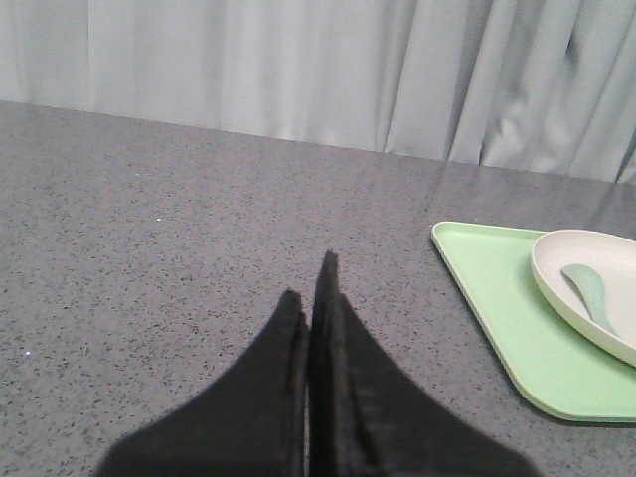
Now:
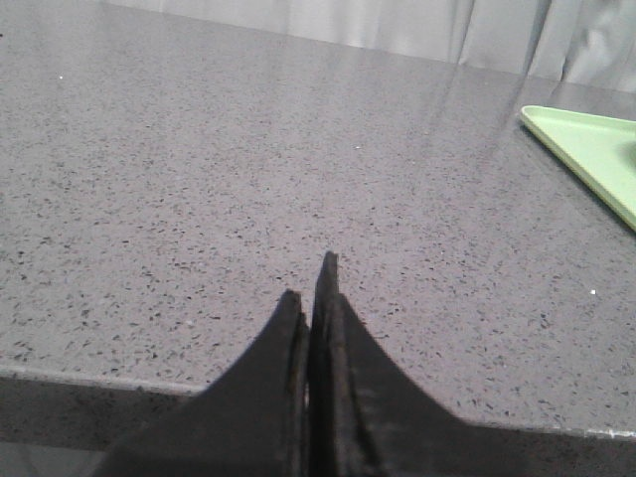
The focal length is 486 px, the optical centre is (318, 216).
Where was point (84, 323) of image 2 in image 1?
out of view
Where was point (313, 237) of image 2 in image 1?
hidden
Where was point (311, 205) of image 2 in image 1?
hidden
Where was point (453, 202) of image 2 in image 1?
hidden
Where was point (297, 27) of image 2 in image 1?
[229, 122]
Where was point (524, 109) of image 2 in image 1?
[434, 227]
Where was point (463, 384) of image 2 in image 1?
out of view
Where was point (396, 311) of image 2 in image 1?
out of view
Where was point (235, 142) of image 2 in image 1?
[151, 317]
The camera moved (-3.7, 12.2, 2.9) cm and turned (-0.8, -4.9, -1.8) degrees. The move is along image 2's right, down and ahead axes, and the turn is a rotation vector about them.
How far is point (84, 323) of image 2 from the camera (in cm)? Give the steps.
Same point in image 1: out of view, so can't triangulate
Depth ≈ 18.6 cm
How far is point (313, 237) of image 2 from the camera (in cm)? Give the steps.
Same point in image 1: hidden, so can't triangulate
Depth ≈ 26.4 cm
